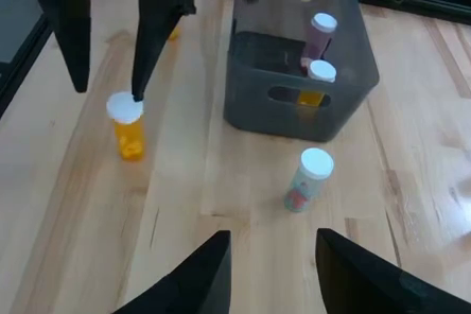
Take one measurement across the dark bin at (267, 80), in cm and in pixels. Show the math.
Actual span ≈ 13.5 cm
Edge pixels: (227, 71), (377, 71)
Apparent span = 377 - 227 = 150 px
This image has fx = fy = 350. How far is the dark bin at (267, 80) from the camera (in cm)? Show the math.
Depth = focal length · actual span / apparent span = 350 · 13.5 / 150 = 31.5 cm
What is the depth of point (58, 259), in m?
0.247
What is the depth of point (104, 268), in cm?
25.0
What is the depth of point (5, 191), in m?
0.268
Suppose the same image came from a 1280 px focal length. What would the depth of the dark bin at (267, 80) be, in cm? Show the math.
Depth = focal length · actual span / apparent span = 1280 · 13.5 / 150 = 115.2 cm
